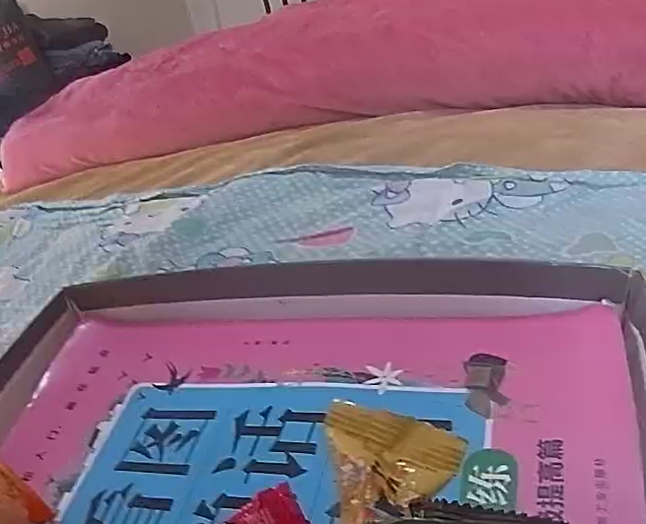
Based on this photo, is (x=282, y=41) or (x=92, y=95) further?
(x=92, y=95)

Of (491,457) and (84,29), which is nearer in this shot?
(491,457)

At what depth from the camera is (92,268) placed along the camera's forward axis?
0.419 m

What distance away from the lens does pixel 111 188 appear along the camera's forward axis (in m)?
0.565

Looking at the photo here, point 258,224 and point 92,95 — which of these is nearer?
point 258,224

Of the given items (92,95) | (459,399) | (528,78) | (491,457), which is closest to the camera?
(491,457)

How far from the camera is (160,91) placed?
632mm

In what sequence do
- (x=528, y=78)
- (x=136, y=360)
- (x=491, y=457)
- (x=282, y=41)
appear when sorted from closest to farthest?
(x=491, y=457) → (x=136, y=360) → (x=528, y=78) → (x=282, y=41)

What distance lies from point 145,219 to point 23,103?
5.301ft

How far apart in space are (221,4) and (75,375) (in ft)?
11.036

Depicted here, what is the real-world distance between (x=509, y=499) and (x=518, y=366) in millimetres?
67

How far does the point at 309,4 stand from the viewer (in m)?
1.283

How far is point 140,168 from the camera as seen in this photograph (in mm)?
590

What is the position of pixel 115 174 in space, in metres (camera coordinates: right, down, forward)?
(-0.209, -0.100, 0.601)

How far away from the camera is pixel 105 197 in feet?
1.798

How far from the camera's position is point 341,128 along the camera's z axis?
1.800ft

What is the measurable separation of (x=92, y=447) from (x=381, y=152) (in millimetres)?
320

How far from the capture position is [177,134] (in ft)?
1.995

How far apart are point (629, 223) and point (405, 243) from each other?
134 mm

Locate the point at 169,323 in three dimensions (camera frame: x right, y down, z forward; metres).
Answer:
(-0.082, 0.031, 0.317)

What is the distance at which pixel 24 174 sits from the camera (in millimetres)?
674

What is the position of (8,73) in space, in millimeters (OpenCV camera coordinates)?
(-988, -685, 1727)

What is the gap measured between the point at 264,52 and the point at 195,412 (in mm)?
462
